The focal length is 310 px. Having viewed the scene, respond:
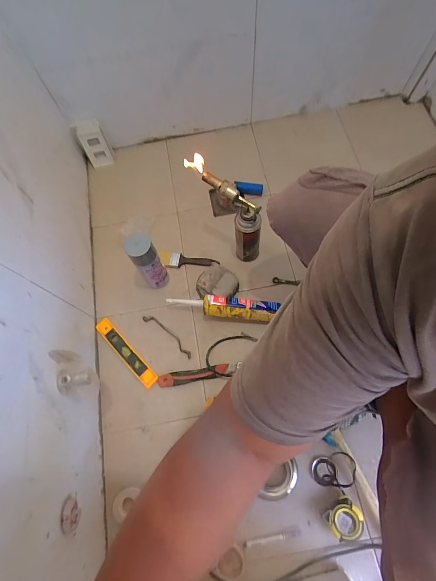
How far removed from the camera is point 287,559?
2.108 feet

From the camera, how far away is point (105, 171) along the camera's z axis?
104.8cm

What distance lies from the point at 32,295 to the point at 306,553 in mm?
773

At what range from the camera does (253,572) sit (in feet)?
2.077

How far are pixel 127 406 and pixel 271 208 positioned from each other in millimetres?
580

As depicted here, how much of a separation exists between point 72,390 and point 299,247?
52.1 cm

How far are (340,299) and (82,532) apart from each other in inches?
28.32

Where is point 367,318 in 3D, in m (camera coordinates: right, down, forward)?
(0.090, 0.017, 0.185)

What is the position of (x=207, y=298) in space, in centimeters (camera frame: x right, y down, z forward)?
(-2.8, 2.0, 77.7)

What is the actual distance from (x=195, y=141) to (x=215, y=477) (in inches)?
40.58

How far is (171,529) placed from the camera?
9.97 inches

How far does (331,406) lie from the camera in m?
0.218

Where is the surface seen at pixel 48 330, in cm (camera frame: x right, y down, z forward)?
(-34.2, 8.1, 61.5)

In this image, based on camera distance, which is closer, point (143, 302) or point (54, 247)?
point (54, 247)

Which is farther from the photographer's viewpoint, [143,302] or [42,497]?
[143,302]

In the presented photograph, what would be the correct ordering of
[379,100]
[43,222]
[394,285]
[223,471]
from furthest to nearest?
[379,100] > [43,222] > [223,471] > [394,285]

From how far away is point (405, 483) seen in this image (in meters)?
0.398

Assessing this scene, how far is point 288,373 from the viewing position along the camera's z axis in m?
0.222

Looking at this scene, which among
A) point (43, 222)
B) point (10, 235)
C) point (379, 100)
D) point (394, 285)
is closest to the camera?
point (394, 285)

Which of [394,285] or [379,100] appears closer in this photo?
[394,285]

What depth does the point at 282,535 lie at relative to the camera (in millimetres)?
657

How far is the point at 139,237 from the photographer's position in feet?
2.260

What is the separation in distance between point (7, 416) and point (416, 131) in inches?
57.64
